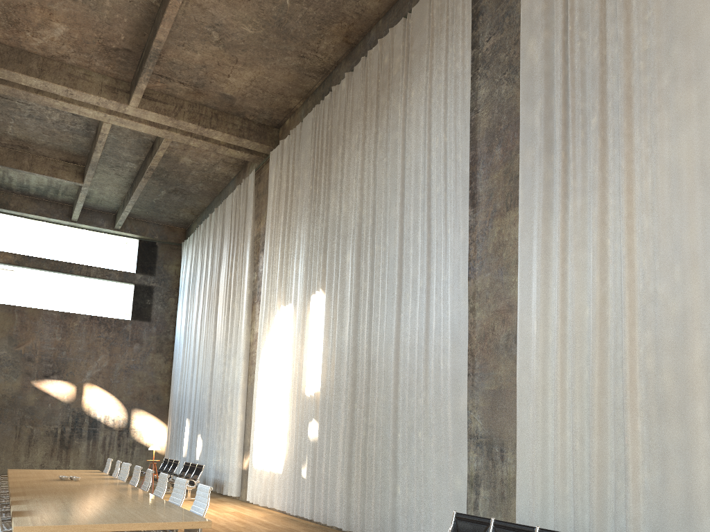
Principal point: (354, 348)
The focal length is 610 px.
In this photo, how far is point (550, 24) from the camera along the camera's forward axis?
726 cm

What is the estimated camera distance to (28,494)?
721 cm

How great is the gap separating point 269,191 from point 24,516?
11210mm

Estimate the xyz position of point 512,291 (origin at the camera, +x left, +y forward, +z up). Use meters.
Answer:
(-1.94, 7.52, 0.70)

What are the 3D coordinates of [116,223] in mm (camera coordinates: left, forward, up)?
(8431, 21570, 4426)

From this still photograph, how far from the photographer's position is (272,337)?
548 inches

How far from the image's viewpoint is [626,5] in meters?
6.26

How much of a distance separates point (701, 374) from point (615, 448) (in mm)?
1083

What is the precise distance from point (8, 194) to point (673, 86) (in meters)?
21.0

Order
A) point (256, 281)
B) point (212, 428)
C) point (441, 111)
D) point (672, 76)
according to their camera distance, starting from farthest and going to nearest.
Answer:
point (212, 428) > point (256, 281) > point (441, 111) > point (672, 76)

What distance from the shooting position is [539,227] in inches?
275

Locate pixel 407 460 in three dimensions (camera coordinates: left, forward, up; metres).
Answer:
(-0.75, 8.73, -1.62)

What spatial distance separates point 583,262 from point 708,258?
4.42 ft

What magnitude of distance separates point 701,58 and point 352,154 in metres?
6.78

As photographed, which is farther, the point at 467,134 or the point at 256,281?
the point at 256,281

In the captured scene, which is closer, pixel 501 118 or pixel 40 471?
pixel 501 118

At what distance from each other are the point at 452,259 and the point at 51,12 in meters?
9.34

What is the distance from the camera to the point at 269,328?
46.3 feet

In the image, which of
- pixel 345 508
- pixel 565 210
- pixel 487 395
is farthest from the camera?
pixel 345 508

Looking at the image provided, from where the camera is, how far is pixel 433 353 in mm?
8477

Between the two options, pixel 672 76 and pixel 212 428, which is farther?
pixel 212 428

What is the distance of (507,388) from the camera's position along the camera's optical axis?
7.40 m

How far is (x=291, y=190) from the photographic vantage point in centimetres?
1384
